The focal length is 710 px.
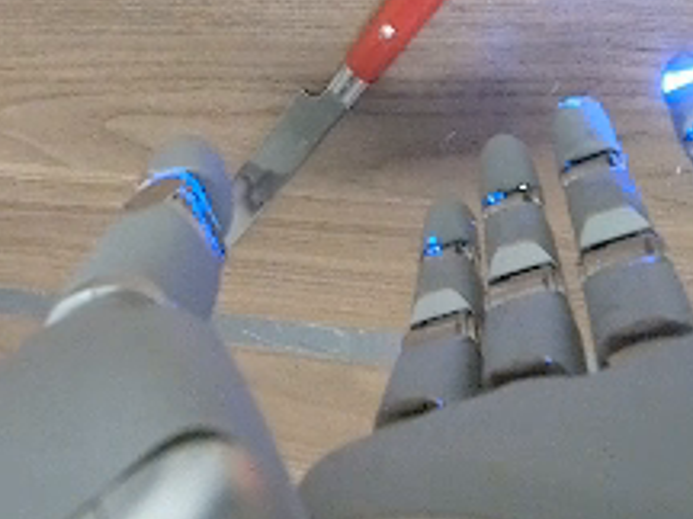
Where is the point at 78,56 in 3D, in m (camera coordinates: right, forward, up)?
(-0.114, 0.293, 0.080)

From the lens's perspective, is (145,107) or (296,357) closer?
(145,107)

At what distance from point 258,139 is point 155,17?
6.0cm

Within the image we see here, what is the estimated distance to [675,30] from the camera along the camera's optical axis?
0.231 metres

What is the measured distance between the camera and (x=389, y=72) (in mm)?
263

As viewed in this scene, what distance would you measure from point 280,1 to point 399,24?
0.048 metres

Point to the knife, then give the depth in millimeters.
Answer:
(399, 11), 240 millimeters

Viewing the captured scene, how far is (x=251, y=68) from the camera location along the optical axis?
27.6 cm

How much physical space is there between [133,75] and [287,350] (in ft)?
0.461

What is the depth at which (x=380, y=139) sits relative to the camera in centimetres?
27.8

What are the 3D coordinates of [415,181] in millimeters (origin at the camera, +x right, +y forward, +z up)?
(27, 285, 30)

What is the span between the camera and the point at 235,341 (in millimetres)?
357

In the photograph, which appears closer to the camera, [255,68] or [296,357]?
[255,68]

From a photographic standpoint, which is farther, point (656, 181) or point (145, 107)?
point (145, 107)

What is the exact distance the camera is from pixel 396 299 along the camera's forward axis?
31.8cm

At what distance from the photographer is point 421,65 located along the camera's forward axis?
25.8 centimetres

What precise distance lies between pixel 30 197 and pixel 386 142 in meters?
0.182

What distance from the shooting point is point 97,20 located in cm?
28.2
